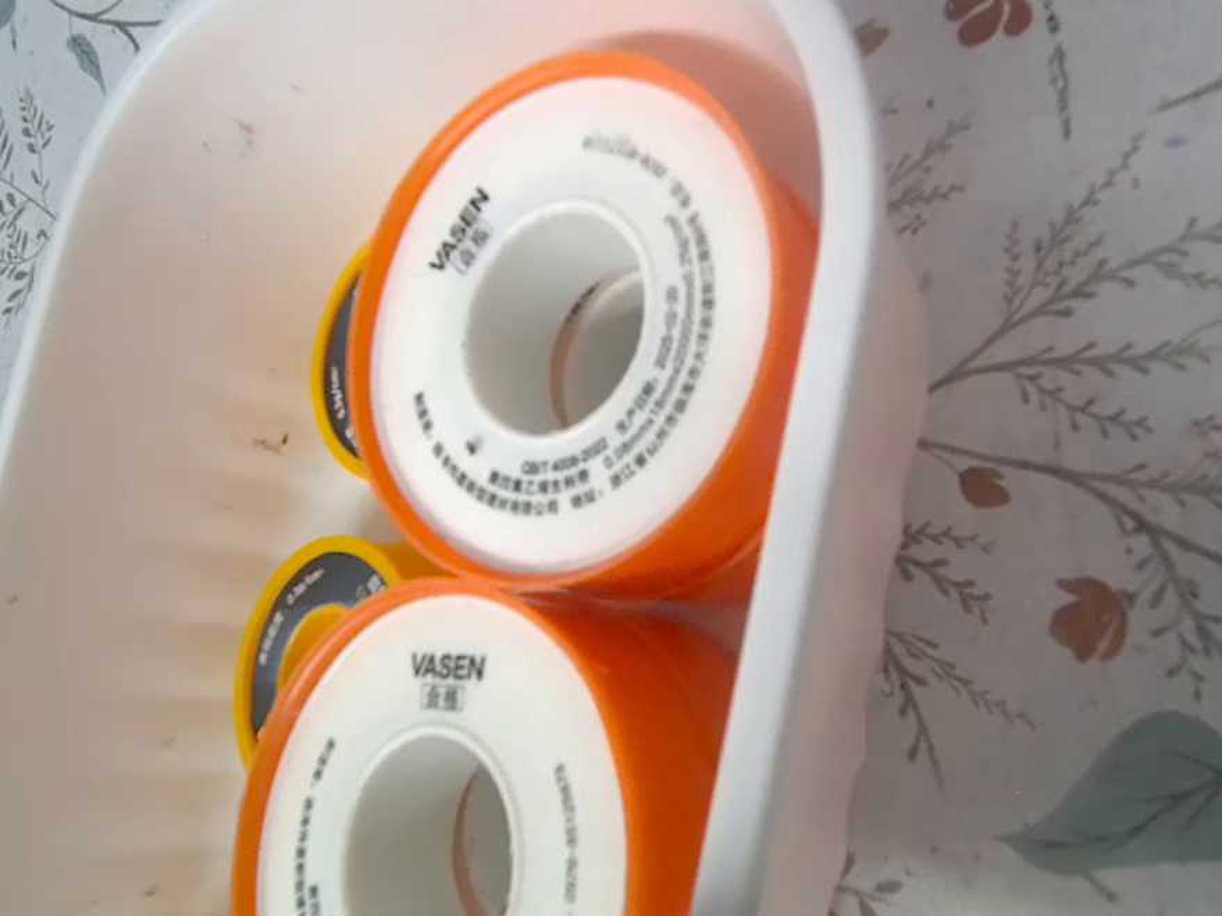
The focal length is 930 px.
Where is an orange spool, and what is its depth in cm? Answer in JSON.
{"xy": [577, 317], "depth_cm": 14.4}
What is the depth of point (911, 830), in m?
0.15
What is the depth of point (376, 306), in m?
0.14
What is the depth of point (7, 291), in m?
0.33
